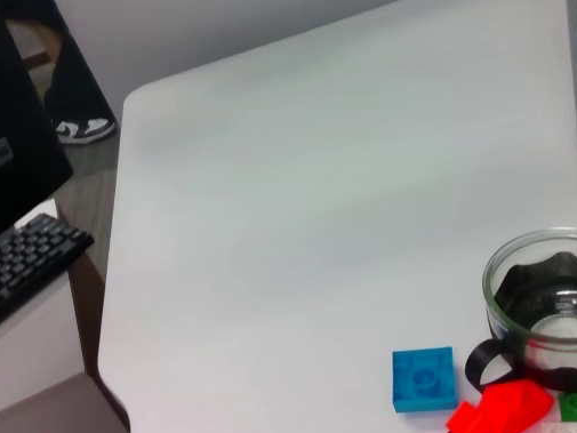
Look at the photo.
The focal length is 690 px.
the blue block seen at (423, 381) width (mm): 32
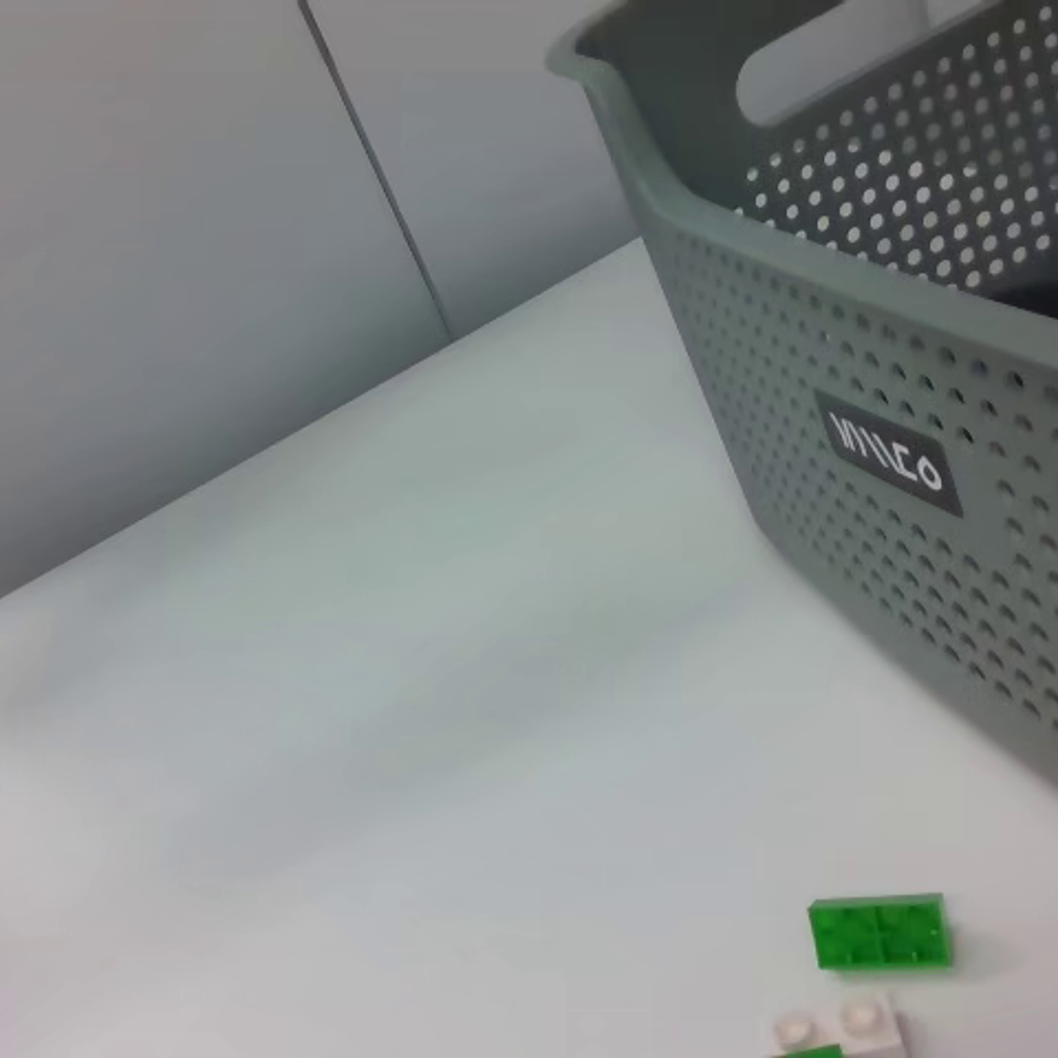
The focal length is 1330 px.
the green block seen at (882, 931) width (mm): 17
